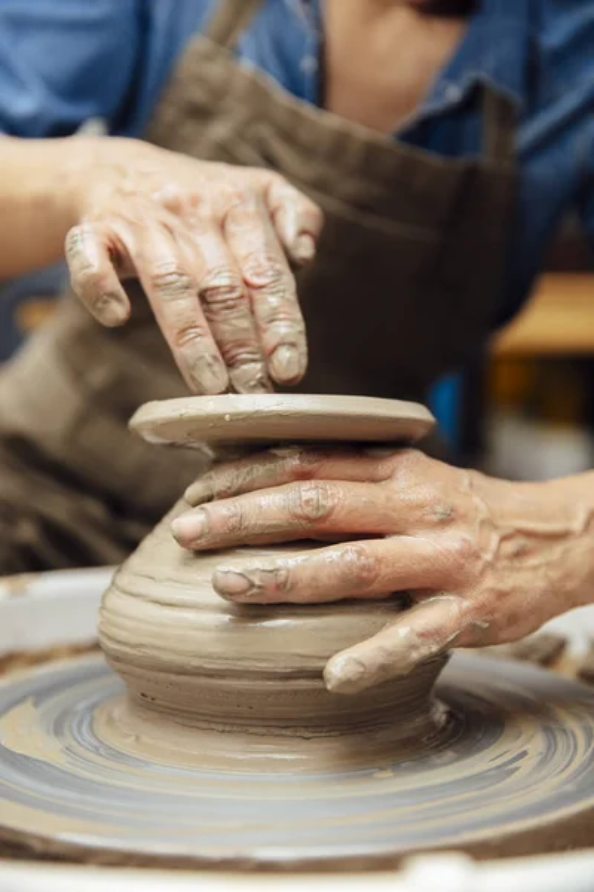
- Estimate, in the real 3D scene, the distance from point (404,653) to the clay pot at (242,642). Give it in m.
- 0.067 meters
- distance from point (115,188) to point (250,237)? Give it in m.
- 0.086 meters
- Give me the range from the camera to the clay pot at (242,642). Give it in m.
- 0.641 meters
- I'd like the distance from the camera to point (115,188). Give it in m.
- 0.787 meters
- Which object has the greater depth, point (250,237) or point (404,653)?
- point (250,237)
- From this vantage point, how far off is point (470,568)? Give it in m.
- 0.659 meters
